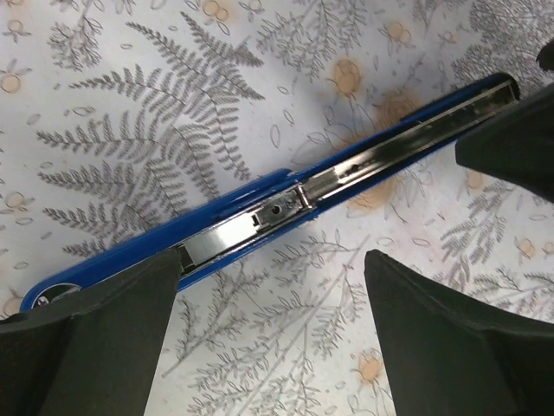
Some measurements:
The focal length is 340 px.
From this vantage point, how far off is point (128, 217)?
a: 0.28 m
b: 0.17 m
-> b
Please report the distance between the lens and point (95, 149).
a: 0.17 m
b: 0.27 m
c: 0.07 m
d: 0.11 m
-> a
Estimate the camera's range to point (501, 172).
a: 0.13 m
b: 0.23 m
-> a
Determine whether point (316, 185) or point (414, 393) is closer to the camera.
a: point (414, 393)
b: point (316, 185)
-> a
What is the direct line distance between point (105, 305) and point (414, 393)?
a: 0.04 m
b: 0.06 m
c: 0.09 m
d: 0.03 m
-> c
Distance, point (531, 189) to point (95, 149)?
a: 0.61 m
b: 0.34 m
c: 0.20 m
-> c
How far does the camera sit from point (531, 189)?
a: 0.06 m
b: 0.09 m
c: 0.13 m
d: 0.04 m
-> c
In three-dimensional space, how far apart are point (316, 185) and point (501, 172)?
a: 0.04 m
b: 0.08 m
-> b
